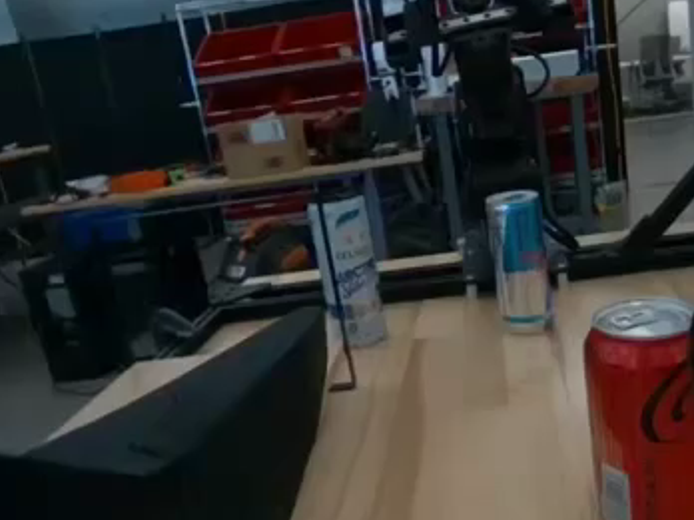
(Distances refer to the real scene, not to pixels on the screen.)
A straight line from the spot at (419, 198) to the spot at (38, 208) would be one hundred eighty-one centimetres long.
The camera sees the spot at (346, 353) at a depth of sixty centimetres.
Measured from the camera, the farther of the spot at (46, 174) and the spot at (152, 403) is the spot at (46, 174).
